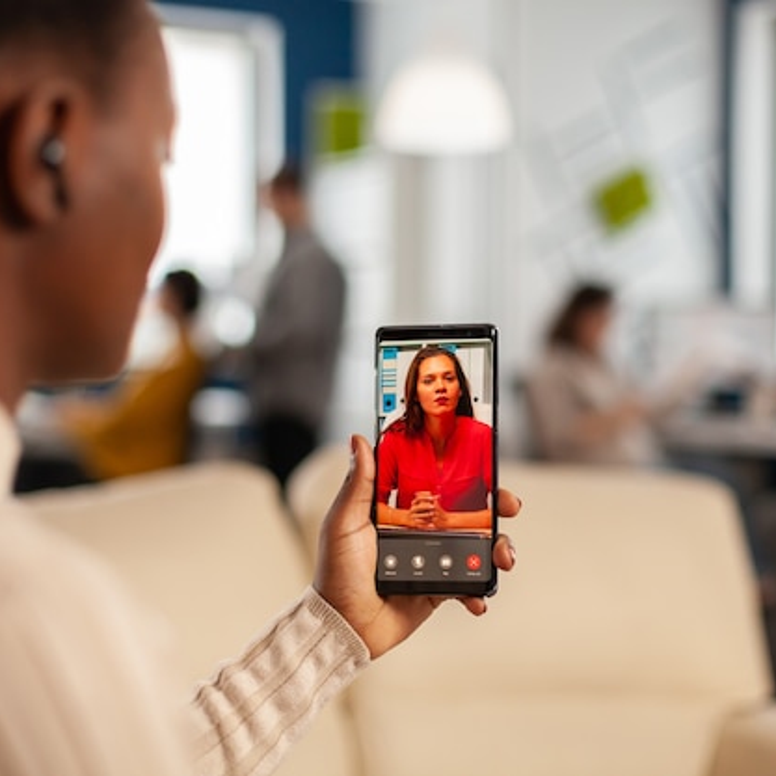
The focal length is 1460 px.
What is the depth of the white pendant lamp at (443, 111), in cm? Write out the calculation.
Edge pixels: (374, 116), (511, 116)
Actual size ≈ 38.8 cm
Apparent size = 511 - 374 = 137 px
Distance from the camera = focal length * actual size / apparent size = 1460 * 38.8 / 137 = 413.5 cm
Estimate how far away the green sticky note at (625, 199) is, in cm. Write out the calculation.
Edge pixels: (596, 214), (650, 185)
Actual size ≈ 24.7 cm
Apparent size = sqrt((650 - 596)^2 + (214 - 185)^2) = 61 px
Distance from the camera = focal length * actual size / apparent size = 1460 * 24.7 / 61 = 591.2 cm
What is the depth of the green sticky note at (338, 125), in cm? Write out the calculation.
Edge pixels: (338, 84), (338, 156)
Actual size ≈ 33.3 cm
Apparent size = 156 - 84 = 72 px
Distance from the camera = focal length * actual size / apparent size = 1460 * 33.3 / 72 = 675.2 cm
